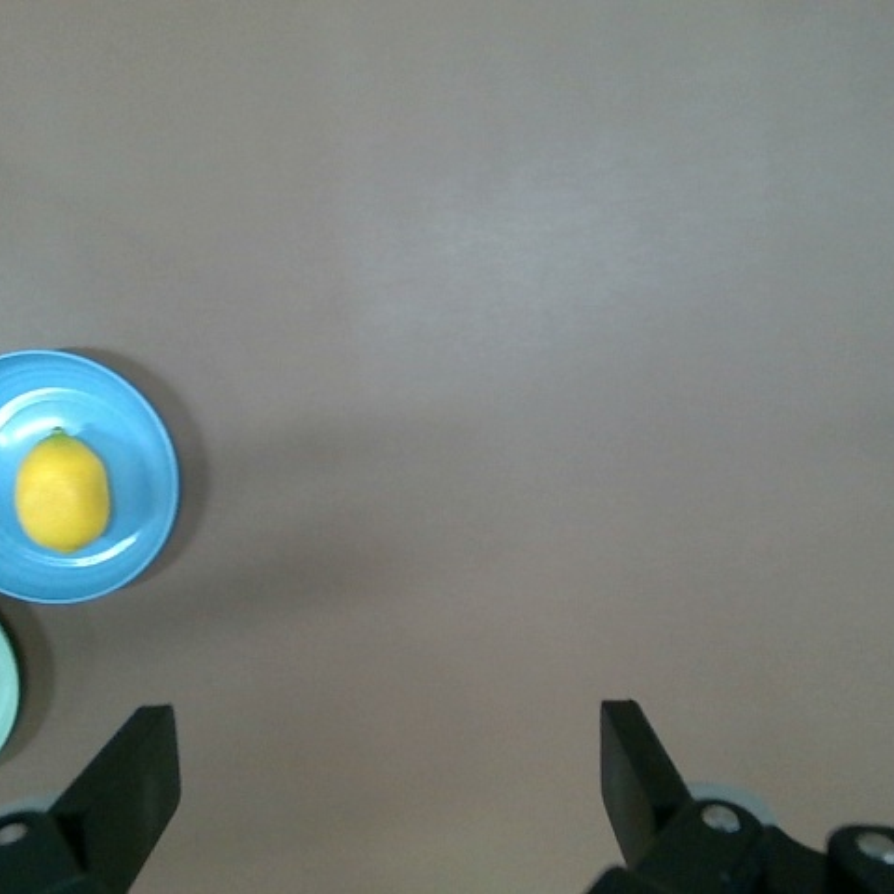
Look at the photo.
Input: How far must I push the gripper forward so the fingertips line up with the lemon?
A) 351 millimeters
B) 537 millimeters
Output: A
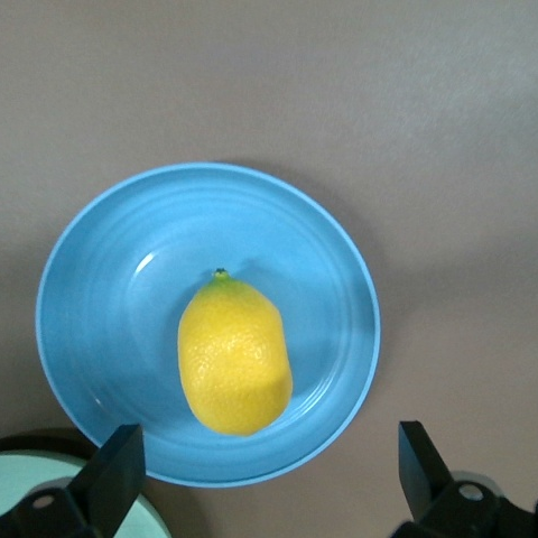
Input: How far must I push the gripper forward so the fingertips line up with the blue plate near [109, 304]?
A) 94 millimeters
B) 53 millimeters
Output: A
